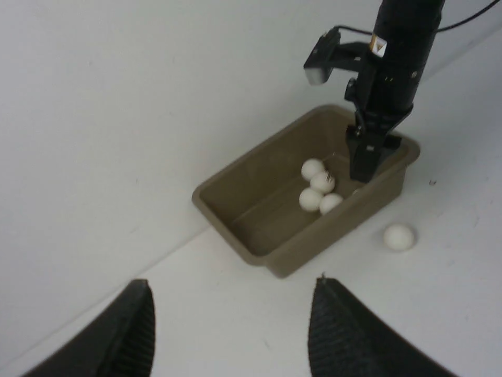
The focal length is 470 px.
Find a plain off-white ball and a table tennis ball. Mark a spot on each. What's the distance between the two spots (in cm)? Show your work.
Plain off-white ball: pixel (399, 234), depth ≈ 63.5 cm
Table tennis ball: pixel (311, 197), depth ≈ 74.3 cm
Gap in the image plane ≈ 11.0 cm
Depth gap = 74.3 - 63.5 = 10.8 cm
Total distance = √(gap in the image plane² + depth gap²) = √(11.0² + 10.8²) = 15.4 cm
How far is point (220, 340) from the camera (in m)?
0.660
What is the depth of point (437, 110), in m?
0.835
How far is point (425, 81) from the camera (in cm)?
90.6
